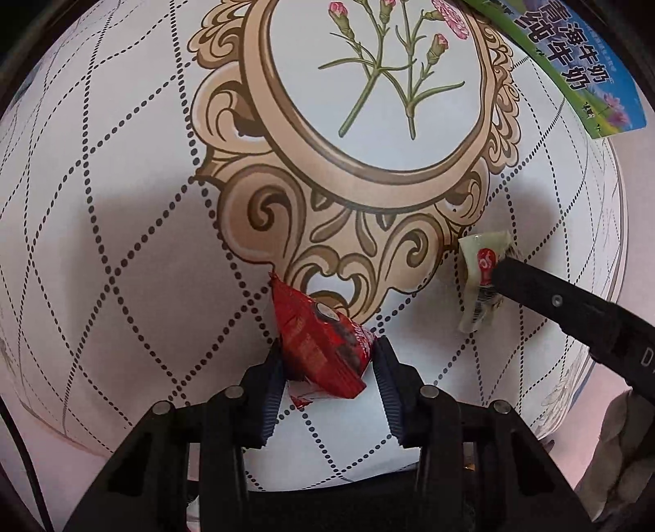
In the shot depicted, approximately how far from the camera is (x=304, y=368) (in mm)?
97

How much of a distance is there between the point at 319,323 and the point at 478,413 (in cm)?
6.9

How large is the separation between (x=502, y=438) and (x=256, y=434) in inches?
2.69

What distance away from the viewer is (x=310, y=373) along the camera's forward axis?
0.316 feet

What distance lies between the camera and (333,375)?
3.69 inches

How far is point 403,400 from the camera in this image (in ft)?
0.225

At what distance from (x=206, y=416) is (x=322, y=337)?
0.054m

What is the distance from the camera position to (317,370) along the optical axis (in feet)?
0.313

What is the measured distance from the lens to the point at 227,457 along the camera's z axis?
4.3 cm

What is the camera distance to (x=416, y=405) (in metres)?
0.066

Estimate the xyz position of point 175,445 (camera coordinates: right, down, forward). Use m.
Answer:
(-0.045, 0.050, 0.050)

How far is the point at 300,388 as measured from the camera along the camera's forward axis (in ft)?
0.332

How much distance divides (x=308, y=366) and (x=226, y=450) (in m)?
0.054

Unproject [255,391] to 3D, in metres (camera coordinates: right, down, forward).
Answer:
(-0.025, 0.039, 0.075)
